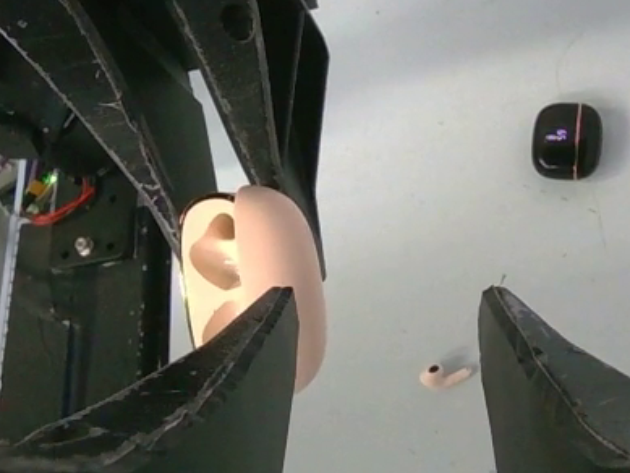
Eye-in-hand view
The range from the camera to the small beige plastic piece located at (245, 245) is 173 millimeters.
